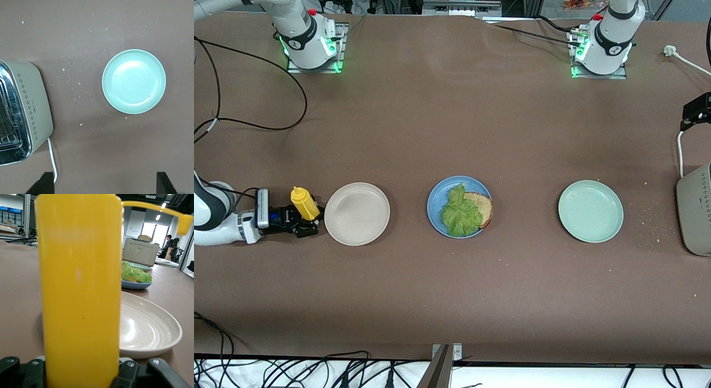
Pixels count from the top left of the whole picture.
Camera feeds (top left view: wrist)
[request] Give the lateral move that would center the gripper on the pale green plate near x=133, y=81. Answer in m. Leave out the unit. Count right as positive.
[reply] 0.063
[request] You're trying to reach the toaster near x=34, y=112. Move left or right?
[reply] left
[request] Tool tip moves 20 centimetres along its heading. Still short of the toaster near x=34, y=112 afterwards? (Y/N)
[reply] Y.
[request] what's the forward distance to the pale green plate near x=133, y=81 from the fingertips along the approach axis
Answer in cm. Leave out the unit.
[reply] 40.7
